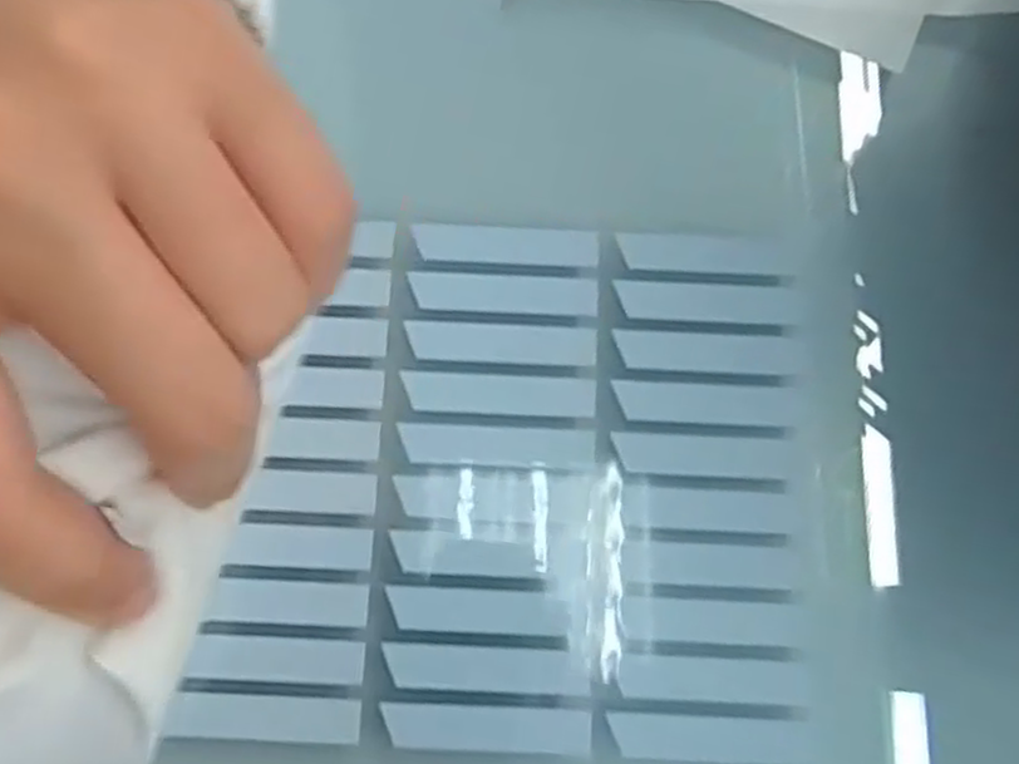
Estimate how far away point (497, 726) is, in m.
0.18
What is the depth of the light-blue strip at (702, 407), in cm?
20.1
